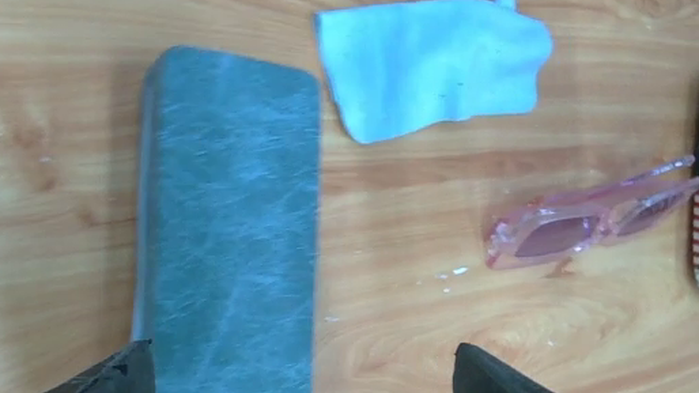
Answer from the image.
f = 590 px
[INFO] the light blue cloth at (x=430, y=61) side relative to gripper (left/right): right
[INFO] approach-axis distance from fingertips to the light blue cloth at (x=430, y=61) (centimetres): 18.4
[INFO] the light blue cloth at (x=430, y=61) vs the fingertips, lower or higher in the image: higher
